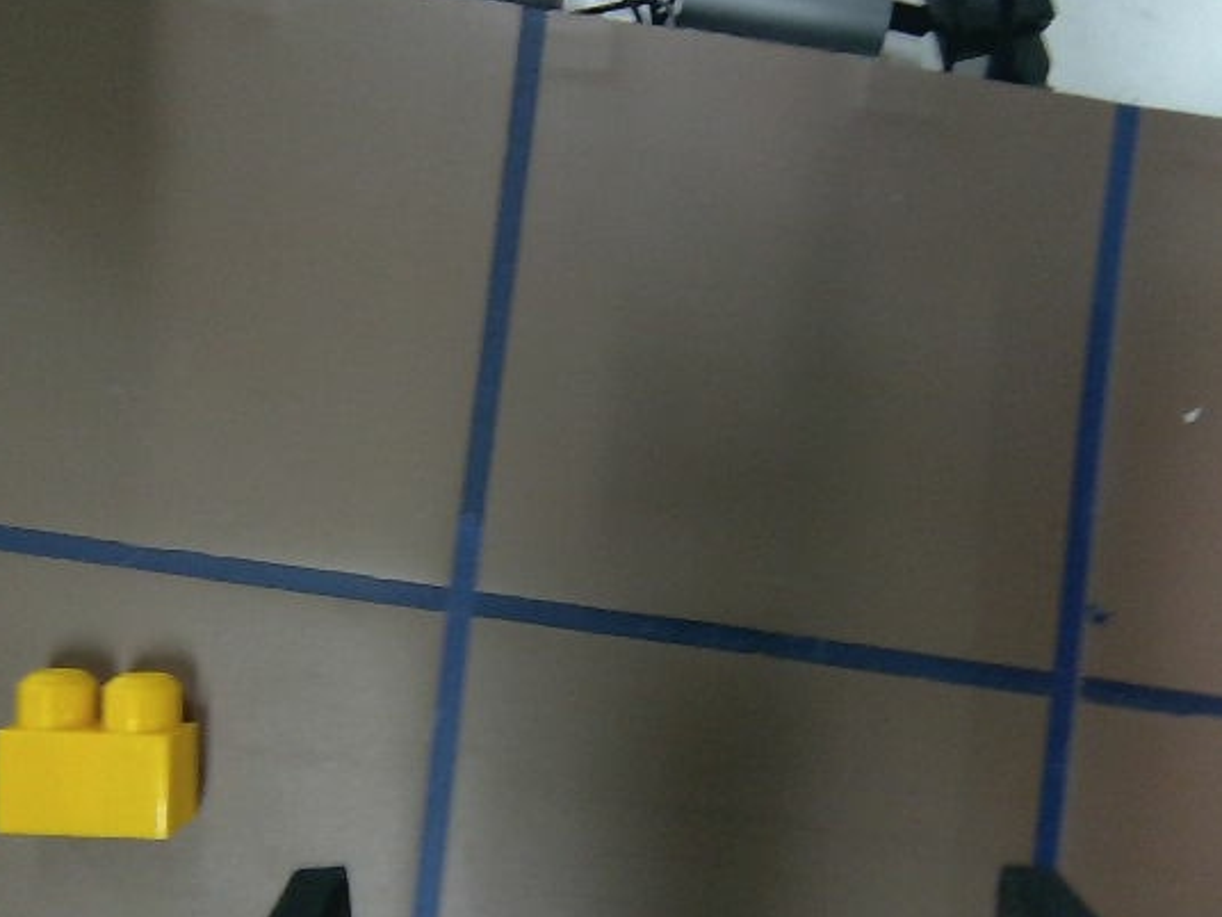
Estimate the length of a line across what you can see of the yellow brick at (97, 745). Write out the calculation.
Physical span ~ 5.9 cm
Endpoints: (95, 838), (100, 681)
Span in the image = sqrt((100 - 95)**2 + (838 - 681)**2) = 157 px
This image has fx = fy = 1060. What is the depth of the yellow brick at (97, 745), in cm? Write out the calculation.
Depth = focal length * physical span / span in the image = 1060 * 5.9 / 157 = 39.8 cm
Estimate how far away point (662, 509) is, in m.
0.415
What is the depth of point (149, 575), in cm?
41.3
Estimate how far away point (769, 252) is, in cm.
41.7
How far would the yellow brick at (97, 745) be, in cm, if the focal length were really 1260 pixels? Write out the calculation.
Depth = focal length * physical span / span in the image = 1260 * 5.9 / 157 = 47.4 cm
